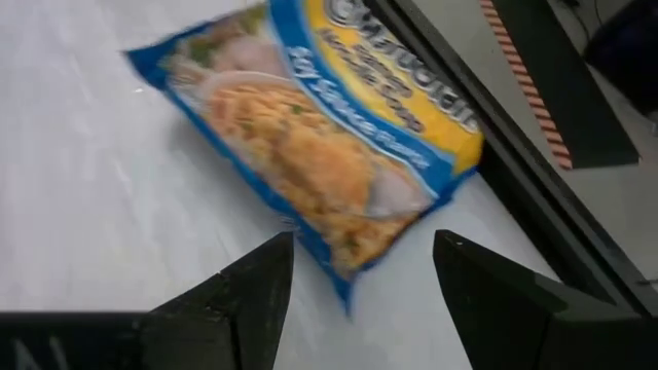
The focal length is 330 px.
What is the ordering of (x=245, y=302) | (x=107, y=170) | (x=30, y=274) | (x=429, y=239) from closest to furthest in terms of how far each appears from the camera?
(x=245, y=302) → (x=30, y=274) → (x=107, y=170) → (x=429, y=239)

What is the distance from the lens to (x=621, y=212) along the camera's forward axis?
1349 mm

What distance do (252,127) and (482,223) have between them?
0.126m

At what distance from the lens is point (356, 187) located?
0.128 m

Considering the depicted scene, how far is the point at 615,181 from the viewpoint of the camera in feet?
4.649

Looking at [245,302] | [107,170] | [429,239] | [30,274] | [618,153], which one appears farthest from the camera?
[618,153]

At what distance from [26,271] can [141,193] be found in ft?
0.153

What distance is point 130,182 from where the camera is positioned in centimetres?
14.2

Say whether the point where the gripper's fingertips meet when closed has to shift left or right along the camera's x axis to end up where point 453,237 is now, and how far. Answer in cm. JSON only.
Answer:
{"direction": "right", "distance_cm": 2.6}

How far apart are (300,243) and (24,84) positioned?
0.144 m

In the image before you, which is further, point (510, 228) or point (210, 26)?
point (510, 228)

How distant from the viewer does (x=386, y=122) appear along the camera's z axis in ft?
0.477

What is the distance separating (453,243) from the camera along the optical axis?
93 mm

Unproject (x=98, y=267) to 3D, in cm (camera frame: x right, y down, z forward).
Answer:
(-8.9, 3.1, 12.7)

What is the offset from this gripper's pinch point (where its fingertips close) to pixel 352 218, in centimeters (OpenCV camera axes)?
(-0.2, -0.7, 1.5)

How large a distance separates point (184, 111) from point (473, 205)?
0.148 metres

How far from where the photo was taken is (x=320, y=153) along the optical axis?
0.424 feet

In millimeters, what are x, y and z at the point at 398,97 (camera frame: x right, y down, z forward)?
(32, -42, 154)

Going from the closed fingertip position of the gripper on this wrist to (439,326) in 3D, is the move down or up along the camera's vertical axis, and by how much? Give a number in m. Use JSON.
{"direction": "down", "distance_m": 0.044}

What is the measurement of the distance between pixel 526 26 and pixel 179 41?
2094 millimetres

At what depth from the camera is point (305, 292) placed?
0.140m

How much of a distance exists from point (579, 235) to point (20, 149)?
263 millimetres

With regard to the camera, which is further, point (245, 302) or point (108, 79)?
point (108, 79)

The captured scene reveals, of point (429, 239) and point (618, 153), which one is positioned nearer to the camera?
point (429, 239)

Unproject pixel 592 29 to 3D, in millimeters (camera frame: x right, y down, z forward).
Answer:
(1459, -876, 1831)

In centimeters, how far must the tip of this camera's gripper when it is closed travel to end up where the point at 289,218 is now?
3.2

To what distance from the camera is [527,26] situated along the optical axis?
1.735 m
